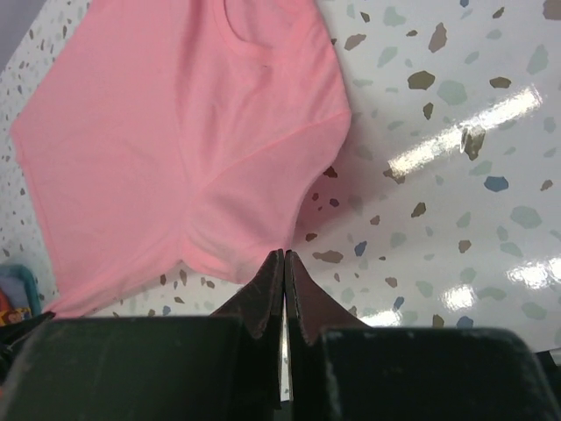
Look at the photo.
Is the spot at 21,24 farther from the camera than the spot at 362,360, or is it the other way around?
spot at 21,24

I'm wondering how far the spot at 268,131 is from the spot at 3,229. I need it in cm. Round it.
67

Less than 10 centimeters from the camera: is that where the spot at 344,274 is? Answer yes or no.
no

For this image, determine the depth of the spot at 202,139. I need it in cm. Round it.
41

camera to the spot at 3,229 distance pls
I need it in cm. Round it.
70

